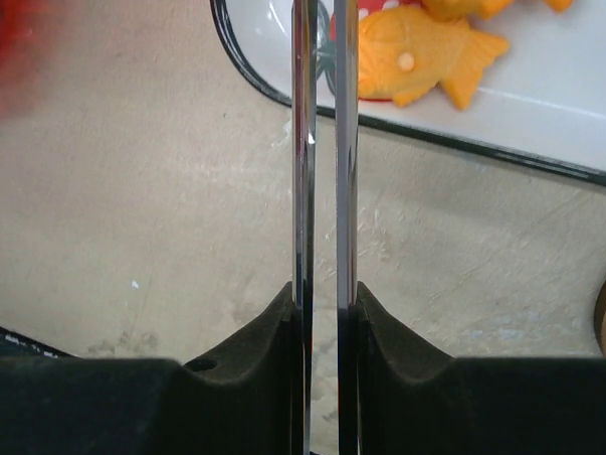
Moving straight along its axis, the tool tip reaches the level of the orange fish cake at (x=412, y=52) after 66 millimeters.
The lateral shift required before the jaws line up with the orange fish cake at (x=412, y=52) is 33 millimeters to the right.
